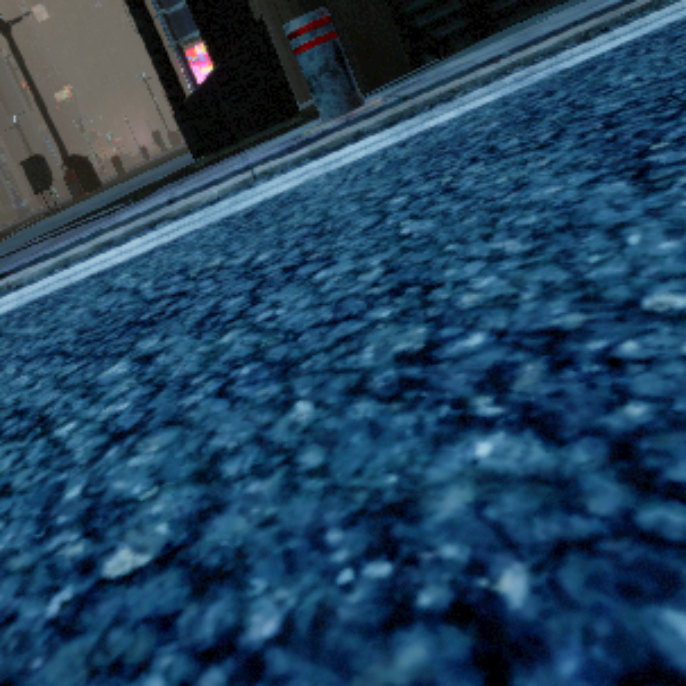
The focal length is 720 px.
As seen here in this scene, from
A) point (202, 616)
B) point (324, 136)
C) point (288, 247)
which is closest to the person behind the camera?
point (202, 616)

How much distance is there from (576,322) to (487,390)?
12 cm

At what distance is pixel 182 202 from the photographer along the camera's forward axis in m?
3.28

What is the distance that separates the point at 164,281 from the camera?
1.70 meters

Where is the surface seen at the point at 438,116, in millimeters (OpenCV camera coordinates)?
(322, -813, 2575)

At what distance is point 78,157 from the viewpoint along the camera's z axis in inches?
545

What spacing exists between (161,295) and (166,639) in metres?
1.14

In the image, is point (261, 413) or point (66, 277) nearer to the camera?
point (261, 413)

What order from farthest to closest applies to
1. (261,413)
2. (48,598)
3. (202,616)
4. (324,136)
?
(324,136), (261,413), (48,598), (202,616)

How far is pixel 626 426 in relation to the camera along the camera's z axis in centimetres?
54

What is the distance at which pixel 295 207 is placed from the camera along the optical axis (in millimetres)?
1967

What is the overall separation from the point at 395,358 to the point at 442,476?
9.3 inches

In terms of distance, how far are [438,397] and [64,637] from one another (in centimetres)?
36

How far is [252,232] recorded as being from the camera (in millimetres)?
1867

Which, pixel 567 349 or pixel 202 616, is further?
pixel 567 349

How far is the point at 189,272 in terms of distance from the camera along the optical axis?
5.53ft

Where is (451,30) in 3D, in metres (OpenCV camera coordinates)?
(0.81, -2.43, 5.55)

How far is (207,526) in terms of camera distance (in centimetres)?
61

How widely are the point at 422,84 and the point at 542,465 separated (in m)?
3.42

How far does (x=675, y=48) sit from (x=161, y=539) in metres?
1.85

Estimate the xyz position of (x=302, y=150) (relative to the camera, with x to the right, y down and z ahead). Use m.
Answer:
(-0.20, -0.90, 3.27)

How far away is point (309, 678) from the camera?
1.40 feet

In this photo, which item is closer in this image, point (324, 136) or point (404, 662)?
point (404, 662)
